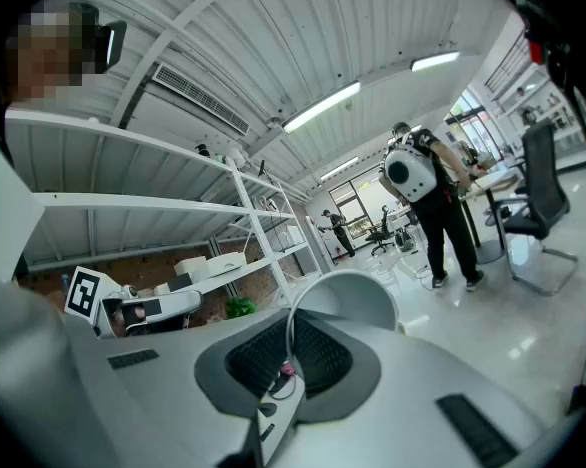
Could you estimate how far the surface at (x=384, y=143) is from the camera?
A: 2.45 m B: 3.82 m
B: 3.82 m
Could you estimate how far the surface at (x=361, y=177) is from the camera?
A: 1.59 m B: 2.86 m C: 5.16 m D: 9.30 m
C: 5.16 m
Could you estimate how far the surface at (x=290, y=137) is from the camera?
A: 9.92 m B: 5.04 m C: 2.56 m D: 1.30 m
C: 2.56 m
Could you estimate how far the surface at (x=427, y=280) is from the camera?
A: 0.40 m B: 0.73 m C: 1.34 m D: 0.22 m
C: 1.34 m
